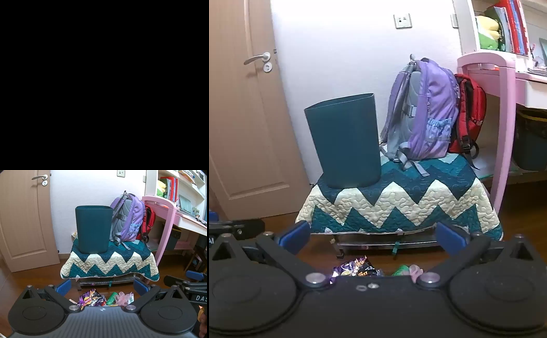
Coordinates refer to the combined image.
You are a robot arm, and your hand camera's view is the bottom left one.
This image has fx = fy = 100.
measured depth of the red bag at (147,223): 761 millimetres
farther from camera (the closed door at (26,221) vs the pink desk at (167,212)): The closed door
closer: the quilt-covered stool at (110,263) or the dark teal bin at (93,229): The dark teal bin
